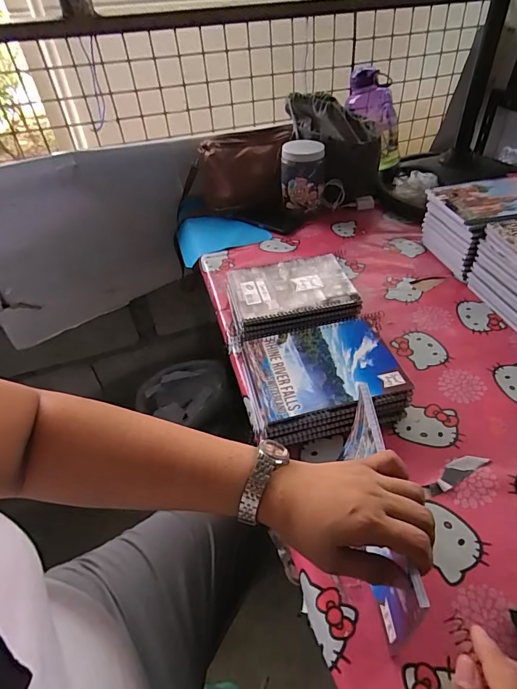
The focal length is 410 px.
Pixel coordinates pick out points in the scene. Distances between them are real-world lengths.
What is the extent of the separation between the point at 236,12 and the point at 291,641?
144.4cm

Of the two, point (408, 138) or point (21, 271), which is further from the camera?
point (408, 138)

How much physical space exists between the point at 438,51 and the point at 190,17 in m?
0.68

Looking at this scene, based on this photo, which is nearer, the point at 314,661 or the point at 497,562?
the point at 497,562

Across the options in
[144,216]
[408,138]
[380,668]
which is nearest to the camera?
[380,668]

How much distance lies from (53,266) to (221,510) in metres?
0.91

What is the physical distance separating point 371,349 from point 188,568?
36.3cm

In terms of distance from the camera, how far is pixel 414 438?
1.735ft

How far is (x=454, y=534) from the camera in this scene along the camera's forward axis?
44.2 centimetres

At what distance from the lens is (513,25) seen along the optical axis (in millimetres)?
1033

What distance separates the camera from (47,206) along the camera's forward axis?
0.96 metres

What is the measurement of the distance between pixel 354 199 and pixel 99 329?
766 mm

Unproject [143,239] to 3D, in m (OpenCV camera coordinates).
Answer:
(-0.288, -0.268, 1.042)

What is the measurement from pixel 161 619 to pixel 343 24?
1.23 metres

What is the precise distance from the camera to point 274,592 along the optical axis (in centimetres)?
108.4

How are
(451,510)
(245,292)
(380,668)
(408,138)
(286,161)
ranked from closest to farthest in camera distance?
(380,668)
(451,510)
(245,292)
(286,161)
(408,138)

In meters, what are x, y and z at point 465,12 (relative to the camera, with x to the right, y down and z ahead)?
(0.570, -0.916, 1.070)

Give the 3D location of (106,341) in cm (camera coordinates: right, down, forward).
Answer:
(-43.2, -1.0, 119.1)

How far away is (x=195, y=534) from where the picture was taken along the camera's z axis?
1.788ft

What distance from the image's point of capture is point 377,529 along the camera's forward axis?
29.0cm

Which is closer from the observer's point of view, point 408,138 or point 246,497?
point 246,497

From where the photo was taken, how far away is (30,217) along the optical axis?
0.97m

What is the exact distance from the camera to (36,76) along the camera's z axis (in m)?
0.85
